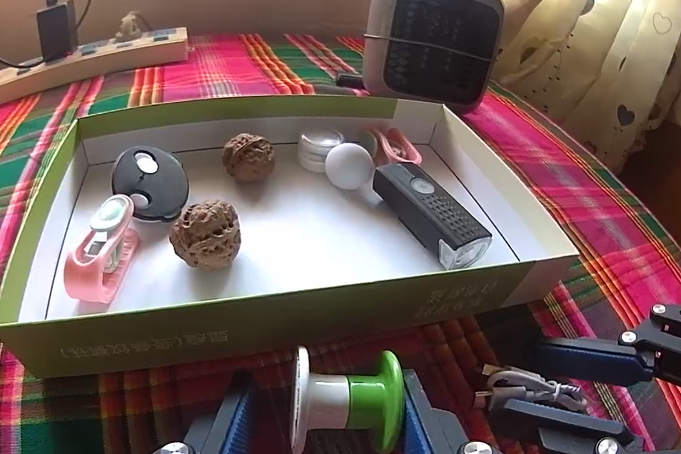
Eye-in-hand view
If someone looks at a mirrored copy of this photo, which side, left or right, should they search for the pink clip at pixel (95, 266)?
right
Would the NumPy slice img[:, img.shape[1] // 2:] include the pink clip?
no
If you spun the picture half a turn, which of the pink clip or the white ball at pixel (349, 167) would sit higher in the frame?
the pink clip
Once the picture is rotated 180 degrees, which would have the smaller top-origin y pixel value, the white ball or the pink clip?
the pink clip
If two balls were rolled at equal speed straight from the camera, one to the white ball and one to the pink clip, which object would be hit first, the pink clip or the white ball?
the pink clip
